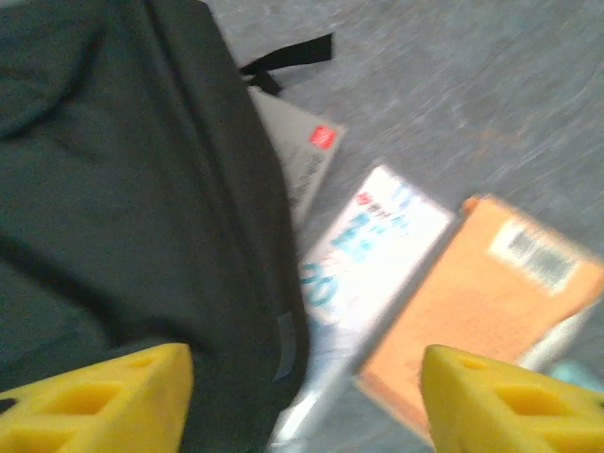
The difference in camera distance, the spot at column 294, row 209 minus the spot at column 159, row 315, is 3 inches.
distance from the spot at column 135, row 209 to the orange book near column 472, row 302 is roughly 9 inches
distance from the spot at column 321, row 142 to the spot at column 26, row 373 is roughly 9 inches
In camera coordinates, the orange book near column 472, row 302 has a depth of 11 inches.
